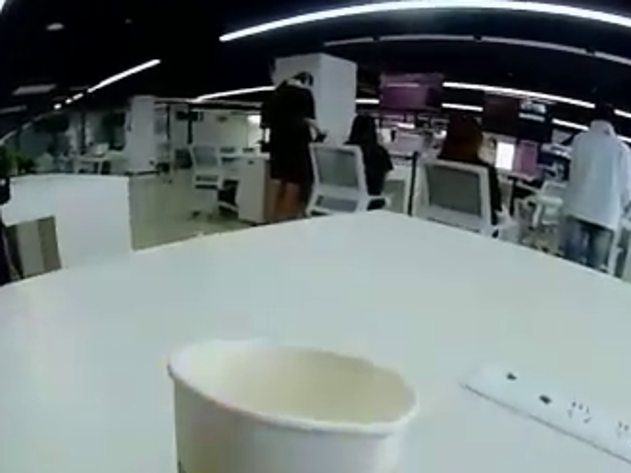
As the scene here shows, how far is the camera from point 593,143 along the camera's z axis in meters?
1.933

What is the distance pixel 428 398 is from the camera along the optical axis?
239 millimetres

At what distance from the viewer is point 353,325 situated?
13.35 inches

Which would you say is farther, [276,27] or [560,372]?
[276,27]

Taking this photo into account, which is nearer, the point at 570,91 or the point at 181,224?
the point at 181,224

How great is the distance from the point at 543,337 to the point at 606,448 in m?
0.167

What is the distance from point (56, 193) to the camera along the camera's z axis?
5.084 ft

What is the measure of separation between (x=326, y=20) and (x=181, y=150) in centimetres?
257.7

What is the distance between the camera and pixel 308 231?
69.6cm

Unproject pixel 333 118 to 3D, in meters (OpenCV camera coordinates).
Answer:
(0.271, -1.620, 5.377)

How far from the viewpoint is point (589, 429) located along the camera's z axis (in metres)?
0.206

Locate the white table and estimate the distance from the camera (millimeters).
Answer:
[443,310], 392 millimeters

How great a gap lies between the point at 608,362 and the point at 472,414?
201 mm

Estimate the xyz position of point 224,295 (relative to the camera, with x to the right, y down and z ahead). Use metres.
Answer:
(-0.089, 0.057, 0.387)

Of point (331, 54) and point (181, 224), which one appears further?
point (331, 54)

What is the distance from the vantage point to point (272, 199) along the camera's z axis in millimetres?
3592

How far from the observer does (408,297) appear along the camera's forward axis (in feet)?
1.385

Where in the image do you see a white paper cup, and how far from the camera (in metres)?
(285, 472), 0.072 metres

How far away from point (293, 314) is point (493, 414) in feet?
0.632

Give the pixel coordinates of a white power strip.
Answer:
(626, 441)
